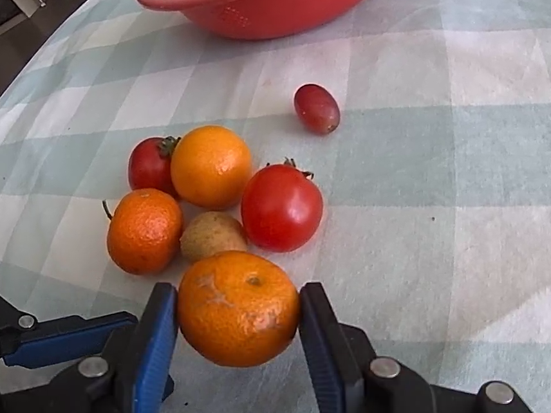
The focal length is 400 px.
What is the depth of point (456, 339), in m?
0.111
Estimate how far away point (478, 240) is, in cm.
12.6
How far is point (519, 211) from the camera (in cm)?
12.3
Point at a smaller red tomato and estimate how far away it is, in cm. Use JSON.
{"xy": [152, 166], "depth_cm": 18.5}
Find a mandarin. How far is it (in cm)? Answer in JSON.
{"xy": [239, 309], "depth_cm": 10.7}
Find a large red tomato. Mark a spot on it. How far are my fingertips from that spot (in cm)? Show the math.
Where the fingertips would meet: pixel (238, 303), depth ~ 12.9 cm
Large red tomato: pixel (282, 208), depth ~ 14.4 cm
Forward = object depth - fingertip depth = 14.4 - 12.9 = 1.5 cm
Right of the fingertips ~ 1.6 cm
Down from the fingertips ~ -3.2 cm
Straight-line distance = sqrt(forward**2 + right**2 + down**2) = sqrt(1.5**2 + 1.6**2 + (-3.2)**2) = 3.9 cm
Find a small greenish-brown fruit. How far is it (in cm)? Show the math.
Position in the image: (213, 237)
Edges: (180, 242), (242, 226)
Span in pixels = sqrt((242 - 180)**2 + (242 - 226)**2) = 64 px
True span ~ 2.6 cm
Depth = focal length * true span / span in pixels = 400 * 2.6 / 64 = 16.2 cm
